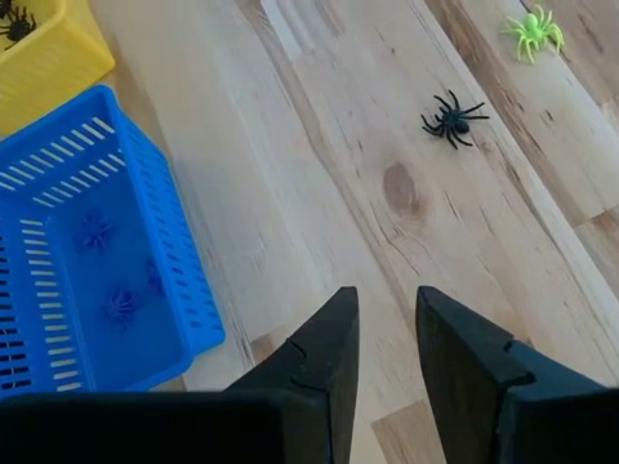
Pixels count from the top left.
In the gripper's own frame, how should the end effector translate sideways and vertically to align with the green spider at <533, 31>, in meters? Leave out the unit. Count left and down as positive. -0.088, -0.079
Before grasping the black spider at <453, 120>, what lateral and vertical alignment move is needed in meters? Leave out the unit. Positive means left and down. -0.044, -0.032
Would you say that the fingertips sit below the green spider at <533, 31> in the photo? yes
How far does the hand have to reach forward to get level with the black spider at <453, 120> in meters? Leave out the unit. 0.140
